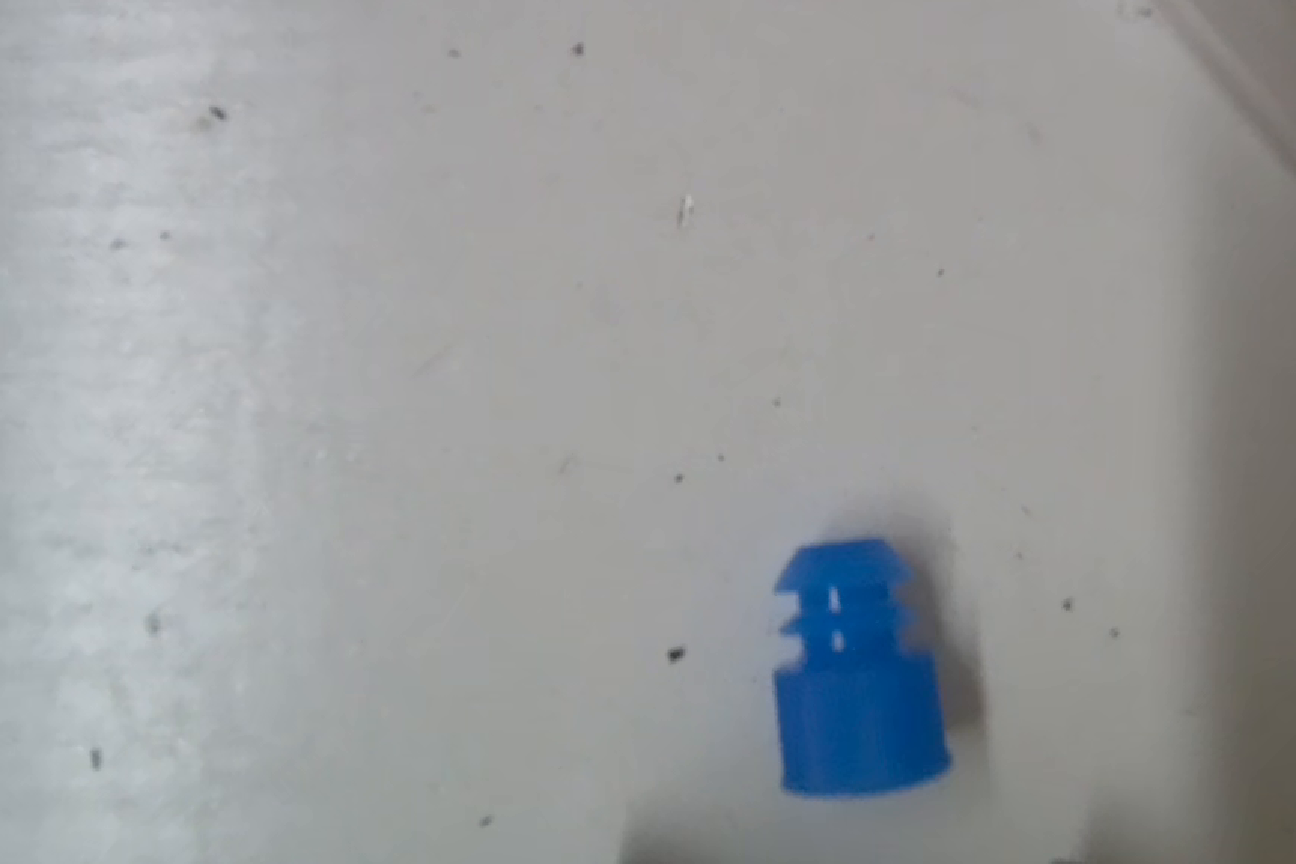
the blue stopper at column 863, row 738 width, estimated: 0.015 metres.
